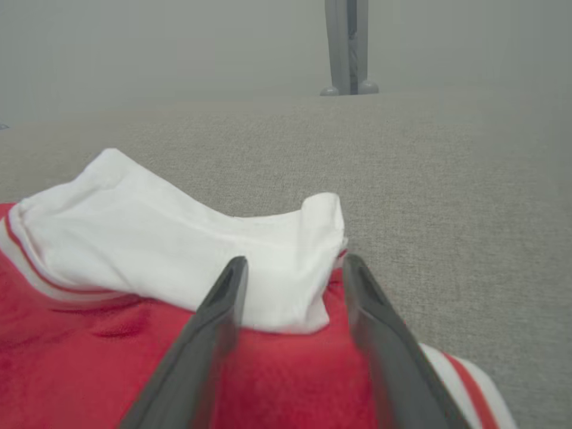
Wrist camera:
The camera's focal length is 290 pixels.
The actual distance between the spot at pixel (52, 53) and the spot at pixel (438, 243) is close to 87.8 cm.
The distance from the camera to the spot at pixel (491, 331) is 11.9 cm.
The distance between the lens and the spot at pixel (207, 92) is 66.1 cm.
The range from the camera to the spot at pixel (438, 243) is 15.3 cm.
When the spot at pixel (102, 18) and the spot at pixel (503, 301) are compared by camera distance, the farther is the spot at pixel (102, 18).
